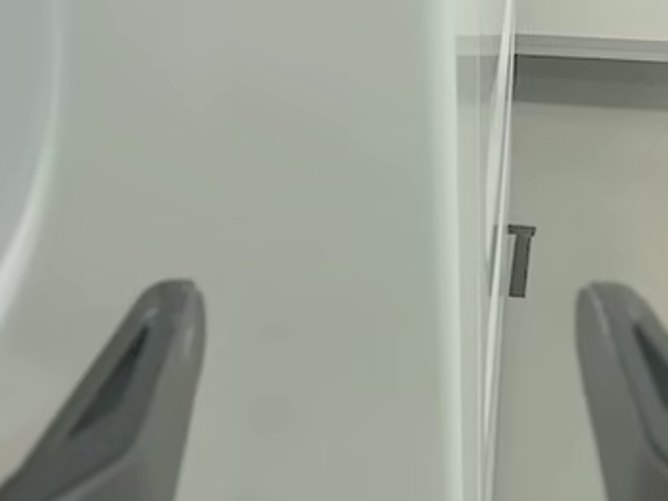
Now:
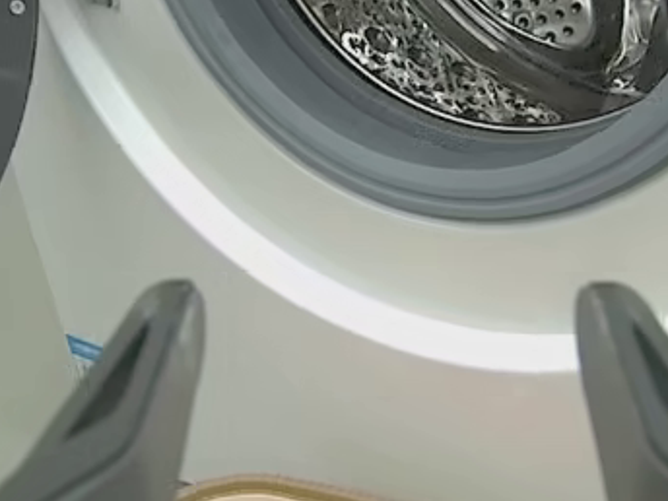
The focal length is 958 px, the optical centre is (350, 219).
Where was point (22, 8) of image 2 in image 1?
out of view
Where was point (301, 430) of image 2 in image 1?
out of view
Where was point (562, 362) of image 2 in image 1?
out of view
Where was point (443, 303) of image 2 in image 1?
out of view
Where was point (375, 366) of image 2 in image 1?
out of view
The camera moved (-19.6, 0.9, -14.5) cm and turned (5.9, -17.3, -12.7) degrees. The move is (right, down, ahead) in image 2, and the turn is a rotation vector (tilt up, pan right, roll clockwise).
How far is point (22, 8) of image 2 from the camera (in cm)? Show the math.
In image 1: out of view, so can't triangulate
Depth ≈ 47.2 cm
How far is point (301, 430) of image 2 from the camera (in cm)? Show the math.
In image 1: out of view, so can't triangulate
Depth ≈ 57.5 cm
